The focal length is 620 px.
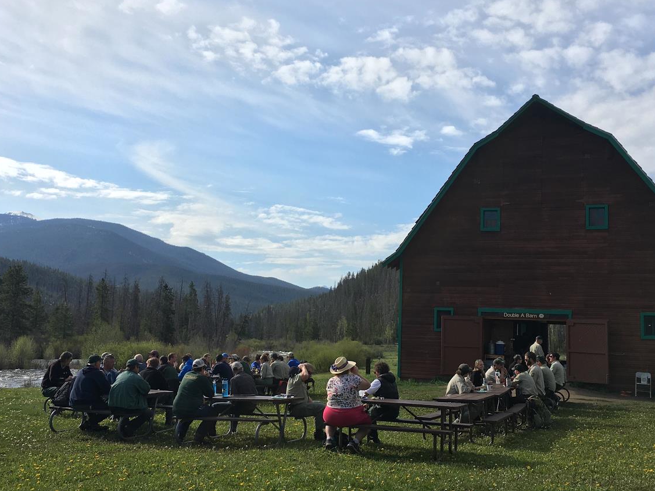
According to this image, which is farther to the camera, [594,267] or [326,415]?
[594,267]

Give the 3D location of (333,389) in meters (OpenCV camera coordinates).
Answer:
(0.10, 2.39, 10.37)

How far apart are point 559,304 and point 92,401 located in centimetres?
1830

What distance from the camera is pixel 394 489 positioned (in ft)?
25.4

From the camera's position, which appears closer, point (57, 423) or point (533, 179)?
point (57, 423)

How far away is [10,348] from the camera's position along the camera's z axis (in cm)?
5657

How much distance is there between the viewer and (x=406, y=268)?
27037mm

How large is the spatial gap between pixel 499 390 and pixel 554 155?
1454cm

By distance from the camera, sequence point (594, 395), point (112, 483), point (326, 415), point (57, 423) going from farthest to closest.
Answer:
point (594, 395) → point (57, 423) → point (326, 415) → point (112, 483)

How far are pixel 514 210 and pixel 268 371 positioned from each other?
41.8 ft

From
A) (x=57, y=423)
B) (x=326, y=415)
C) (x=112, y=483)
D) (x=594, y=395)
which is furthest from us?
(x=594, y=395)

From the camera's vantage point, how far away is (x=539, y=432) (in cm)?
1318

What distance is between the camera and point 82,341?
6498 centimetres

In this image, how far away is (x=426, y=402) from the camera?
10.9 metres

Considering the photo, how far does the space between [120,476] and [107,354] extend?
221 inches

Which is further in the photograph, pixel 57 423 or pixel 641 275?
pixel 641 275

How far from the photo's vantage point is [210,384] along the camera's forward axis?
11.7 m

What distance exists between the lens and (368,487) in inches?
305

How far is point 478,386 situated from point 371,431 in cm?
552

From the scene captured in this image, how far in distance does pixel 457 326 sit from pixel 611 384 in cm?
601

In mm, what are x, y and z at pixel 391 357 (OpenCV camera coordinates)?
(4517, 7958, 44427)

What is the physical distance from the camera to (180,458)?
31.3 feet

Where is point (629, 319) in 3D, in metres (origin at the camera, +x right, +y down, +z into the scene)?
(11.12, 2.75, 23.39)
